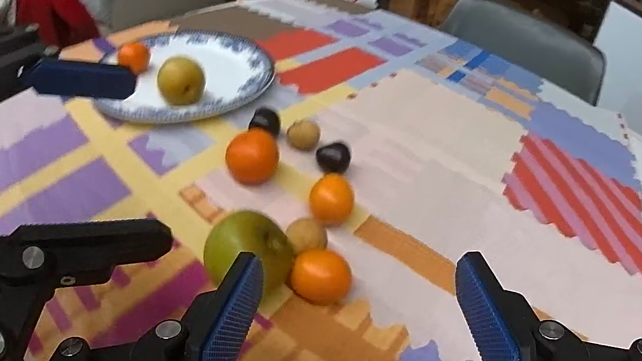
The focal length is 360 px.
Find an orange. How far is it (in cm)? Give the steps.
Pixel: (319, 278)
Opposite edges: (293, 266), (349, 286)
Size in pixels = sqrt((349 - 293)^2 + (286 - 266)^2) = 59 px
Physical size: about 3.3 cm
Depth = focal length * physical size / size in pixels = 360 * 3.3 / 59 = 20.1 cm
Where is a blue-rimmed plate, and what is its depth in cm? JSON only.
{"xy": [237, 66], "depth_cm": 40.0}
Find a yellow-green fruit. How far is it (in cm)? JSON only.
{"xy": [182, 82], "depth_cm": 29.4}
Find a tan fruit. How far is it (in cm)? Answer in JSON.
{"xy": [306, 233], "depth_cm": 21.1}
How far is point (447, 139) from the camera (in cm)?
37.5
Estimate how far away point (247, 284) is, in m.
0.102
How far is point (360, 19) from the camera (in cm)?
66.4
